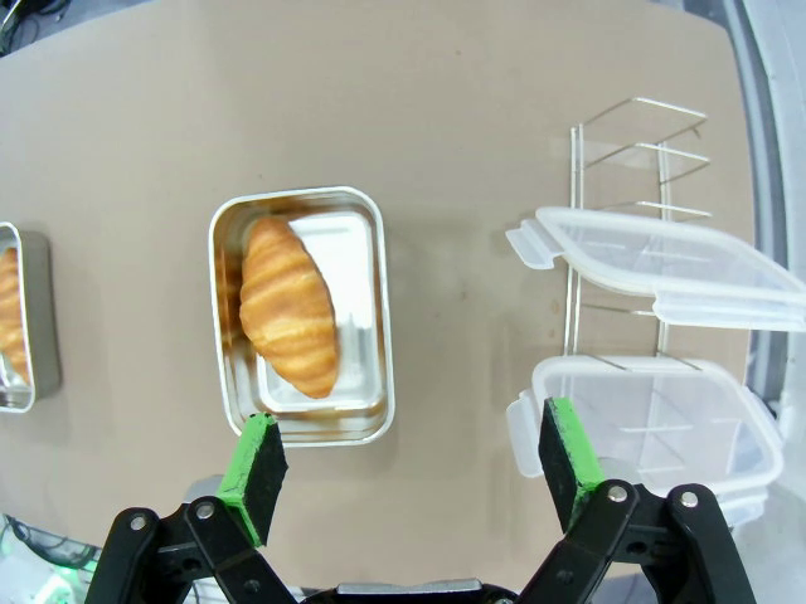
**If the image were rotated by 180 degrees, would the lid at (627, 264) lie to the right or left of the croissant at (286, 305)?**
left

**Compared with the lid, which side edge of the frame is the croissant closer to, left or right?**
left

